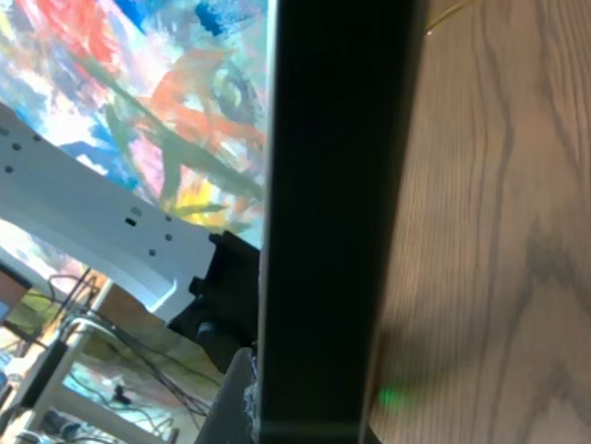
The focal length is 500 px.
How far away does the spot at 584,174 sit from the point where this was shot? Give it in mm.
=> about 377 millimeters
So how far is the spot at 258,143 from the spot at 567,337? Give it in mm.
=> about 810 millimeters
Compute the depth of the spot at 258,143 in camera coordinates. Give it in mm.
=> about 1050 millimeters
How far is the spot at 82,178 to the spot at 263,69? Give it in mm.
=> about 635 millimeters
